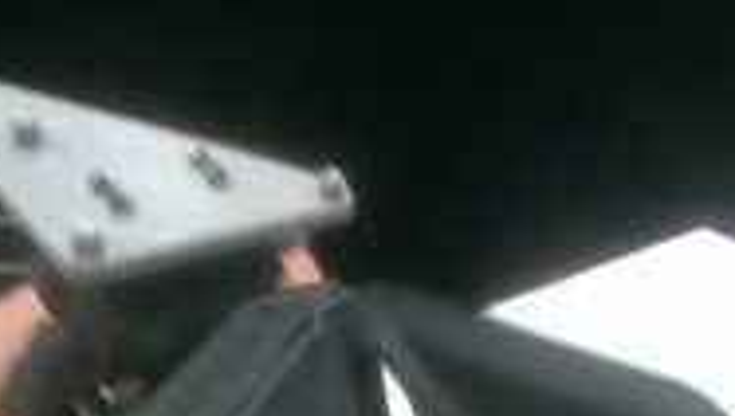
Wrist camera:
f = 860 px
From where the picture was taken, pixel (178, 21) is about 116.7 cm away.
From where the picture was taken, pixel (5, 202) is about 19.2 cm away.
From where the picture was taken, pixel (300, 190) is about 20.4 cm away.
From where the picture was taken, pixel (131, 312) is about 19.8 cm away.
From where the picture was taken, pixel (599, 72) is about 139.9 cm away.
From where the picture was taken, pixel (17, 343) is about 22.8 cm away.
